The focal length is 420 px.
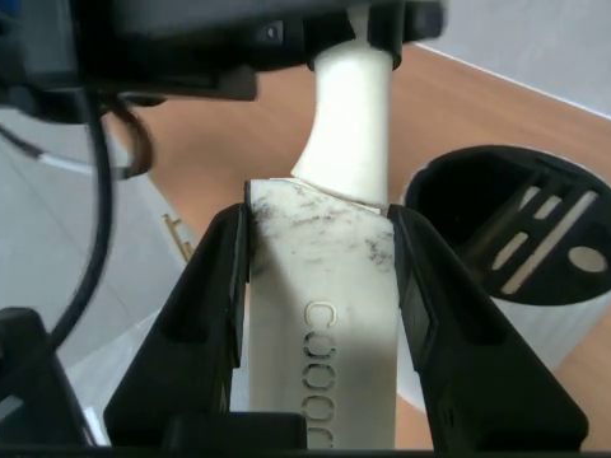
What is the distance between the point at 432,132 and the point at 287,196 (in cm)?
59.7

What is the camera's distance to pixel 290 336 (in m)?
0.120

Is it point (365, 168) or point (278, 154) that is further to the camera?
point (278, 154)

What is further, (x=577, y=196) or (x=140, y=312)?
(x=140, y=312)

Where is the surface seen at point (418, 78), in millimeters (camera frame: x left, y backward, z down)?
(-209, -782, -281)

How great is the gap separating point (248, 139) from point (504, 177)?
0.467 m

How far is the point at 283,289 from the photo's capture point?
0.123m

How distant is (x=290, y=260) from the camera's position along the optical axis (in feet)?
0.406

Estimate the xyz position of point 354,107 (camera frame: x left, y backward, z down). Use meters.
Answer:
(-0.014, -0.125, -0.036)

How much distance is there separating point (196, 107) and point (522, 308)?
0.697m

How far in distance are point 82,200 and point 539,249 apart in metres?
1.055

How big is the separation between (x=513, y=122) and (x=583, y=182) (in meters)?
0.418

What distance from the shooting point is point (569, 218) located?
0.280 meters

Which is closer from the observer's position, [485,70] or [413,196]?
[413,196]

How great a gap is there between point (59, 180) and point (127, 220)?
0.206 metres

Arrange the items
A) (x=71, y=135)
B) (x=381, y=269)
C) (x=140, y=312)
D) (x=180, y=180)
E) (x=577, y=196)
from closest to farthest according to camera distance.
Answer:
(x=381, y=269), (x=577, y=196), (x=180, y=180), (x=71, y=135), (x=140, y=312)

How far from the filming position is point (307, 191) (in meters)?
0.126

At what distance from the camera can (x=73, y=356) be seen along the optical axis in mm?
1271

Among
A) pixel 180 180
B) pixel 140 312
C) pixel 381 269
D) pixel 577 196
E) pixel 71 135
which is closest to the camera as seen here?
pixel 381 269

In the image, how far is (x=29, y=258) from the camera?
1.044m

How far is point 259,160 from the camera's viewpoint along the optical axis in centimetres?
66.1

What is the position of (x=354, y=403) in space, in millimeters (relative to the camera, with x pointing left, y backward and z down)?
(-14, -120, 50)

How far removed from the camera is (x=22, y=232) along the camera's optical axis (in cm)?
99.5
